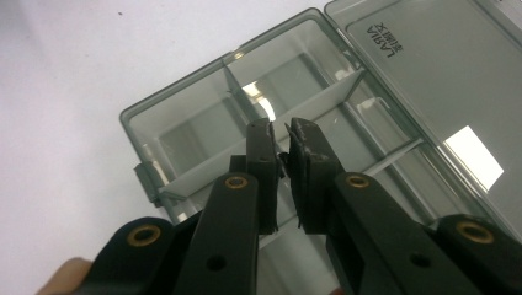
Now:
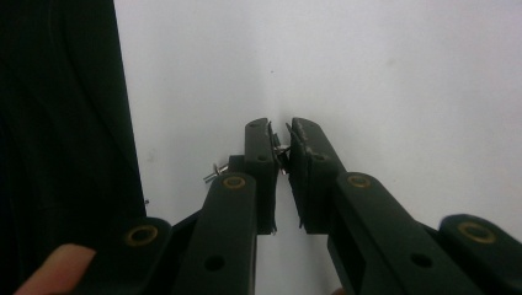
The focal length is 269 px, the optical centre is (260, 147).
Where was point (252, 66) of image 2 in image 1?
out of view
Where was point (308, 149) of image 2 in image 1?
on the gripper
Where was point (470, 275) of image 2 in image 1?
on the gripper
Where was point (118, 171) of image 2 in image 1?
out of view
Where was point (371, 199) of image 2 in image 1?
on the gripper
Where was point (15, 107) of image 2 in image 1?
out of view
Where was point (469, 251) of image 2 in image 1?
on the gripper
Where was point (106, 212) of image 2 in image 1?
out of view
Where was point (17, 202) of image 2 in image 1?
out of view
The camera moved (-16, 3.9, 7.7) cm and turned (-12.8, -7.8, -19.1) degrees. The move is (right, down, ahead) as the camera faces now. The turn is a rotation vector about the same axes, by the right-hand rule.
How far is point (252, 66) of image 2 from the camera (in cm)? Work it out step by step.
Same point in image 1: out of view, so can't triangulate
Depth by eye ≈ 11.9 cm
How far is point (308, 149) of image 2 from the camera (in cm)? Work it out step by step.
Same point in image 1: it moves with the camera, so can't triangulate
Depth by eye ≈ 8.1 cm
